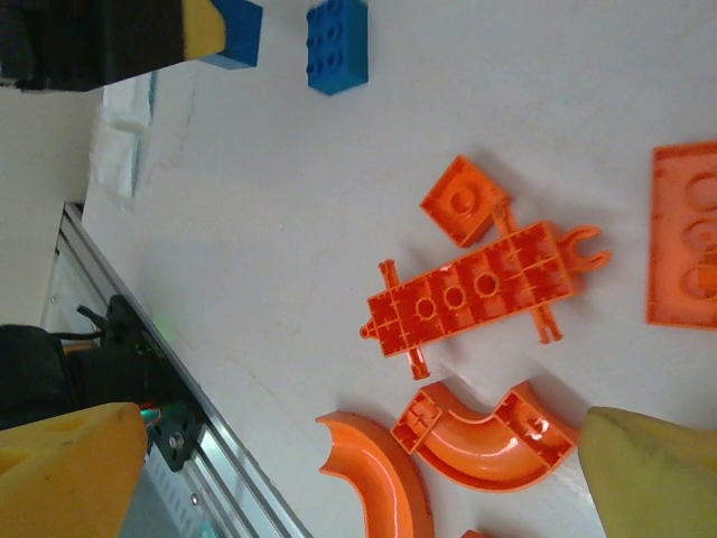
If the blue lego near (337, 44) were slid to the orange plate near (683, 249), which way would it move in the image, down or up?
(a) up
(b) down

b

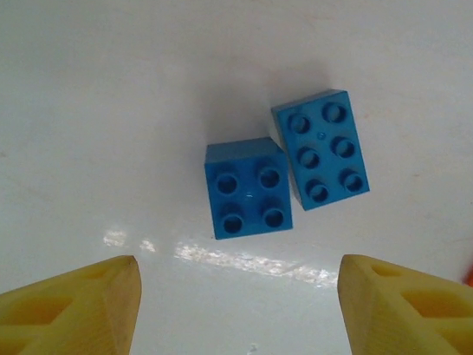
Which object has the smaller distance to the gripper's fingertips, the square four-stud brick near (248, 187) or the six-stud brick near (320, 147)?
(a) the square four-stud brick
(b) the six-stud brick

a

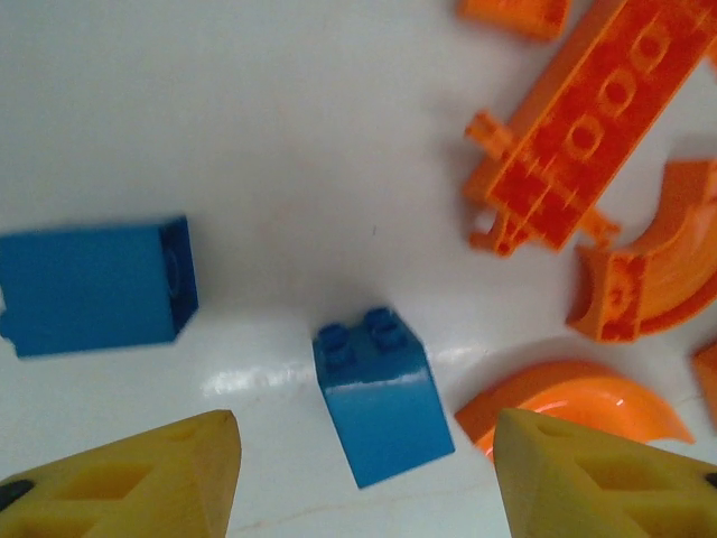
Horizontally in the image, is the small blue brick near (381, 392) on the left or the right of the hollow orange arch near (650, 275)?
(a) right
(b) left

b

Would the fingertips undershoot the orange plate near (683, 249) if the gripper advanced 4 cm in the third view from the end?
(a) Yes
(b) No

a

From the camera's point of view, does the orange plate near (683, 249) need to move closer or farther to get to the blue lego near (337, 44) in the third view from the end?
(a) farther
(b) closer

a

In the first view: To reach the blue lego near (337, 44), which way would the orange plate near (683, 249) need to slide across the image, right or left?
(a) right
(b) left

b

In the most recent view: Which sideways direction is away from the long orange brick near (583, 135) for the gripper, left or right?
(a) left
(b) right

a

